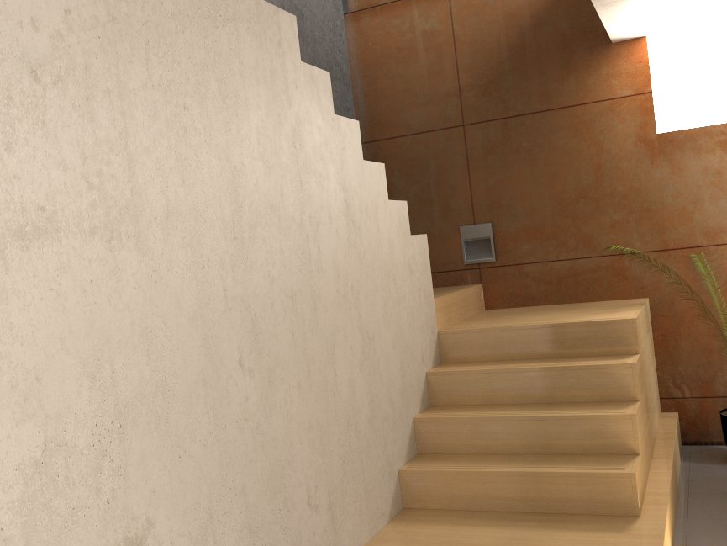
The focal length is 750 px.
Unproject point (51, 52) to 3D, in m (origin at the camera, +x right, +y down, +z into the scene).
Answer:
(-0.75, -0.53, 1.81)

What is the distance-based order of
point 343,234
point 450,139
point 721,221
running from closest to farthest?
1. point 343,234
2. point 721,221
3. point 450,139

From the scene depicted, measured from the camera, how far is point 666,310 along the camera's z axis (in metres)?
4.56

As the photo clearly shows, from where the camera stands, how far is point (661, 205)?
4.52 metres

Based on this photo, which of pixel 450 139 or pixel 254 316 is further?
pixel 450 139

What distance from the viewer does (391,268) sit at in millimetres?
3606

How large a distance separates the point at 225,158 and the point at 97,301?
74 centimetres

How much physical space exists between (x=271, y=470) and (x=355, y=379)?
0.72 metres

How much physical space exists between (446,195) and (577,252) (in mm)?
962

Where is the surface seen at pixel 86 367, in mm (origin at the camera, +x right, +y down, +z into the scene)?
(-669, 227, 1823)

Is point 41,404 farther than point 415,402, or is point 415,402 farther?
point 415,402

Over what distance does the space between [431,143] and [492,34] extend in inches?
32.3

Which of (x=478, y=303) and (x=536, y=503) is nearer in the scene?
(x=536, y=503)

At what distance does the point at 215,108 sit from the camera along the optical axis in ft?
7.89

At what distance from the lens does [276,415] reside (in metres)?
2.56

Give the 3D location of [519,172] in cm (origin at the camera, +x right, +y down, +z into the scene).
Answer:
(103, -66, 487)

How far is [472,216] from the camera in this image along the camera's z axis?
5.03 m

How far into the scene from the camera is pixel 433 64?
5.07 m

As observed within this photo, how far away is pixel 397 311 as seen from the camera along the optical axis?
362 cm

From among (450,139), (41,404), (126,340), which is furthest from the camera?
(450,139)

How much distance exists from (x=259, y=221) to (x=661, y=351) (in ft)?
10.0

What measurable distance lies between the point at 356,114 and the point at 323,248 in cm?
256

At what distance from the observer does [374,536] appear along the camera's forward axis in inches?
125
